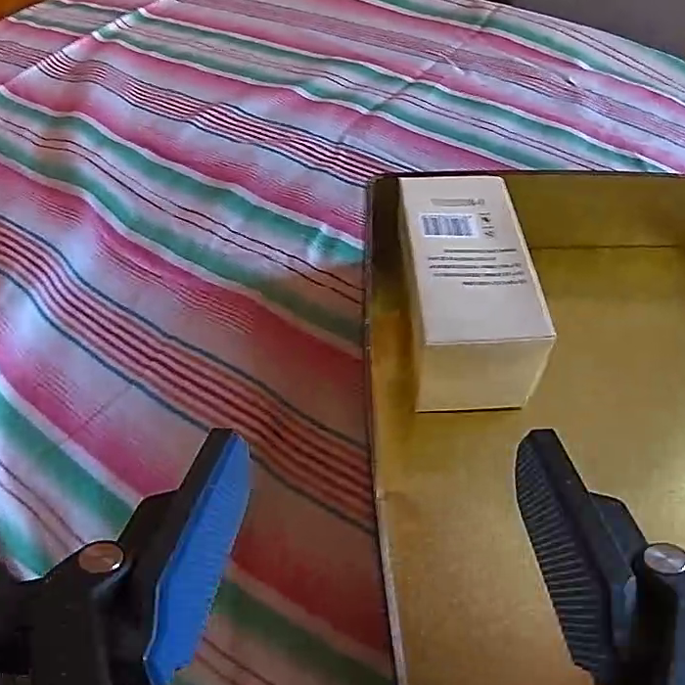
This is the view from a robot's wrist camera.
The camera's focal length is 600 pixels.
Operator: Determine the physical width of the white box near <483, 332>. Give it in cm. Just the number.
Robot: 5.4
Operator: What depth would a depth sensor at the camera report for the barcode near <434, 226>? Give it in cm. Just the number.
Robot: 25.9
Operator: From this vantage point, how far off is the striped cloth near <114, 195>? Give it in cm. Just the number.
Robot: 34.8
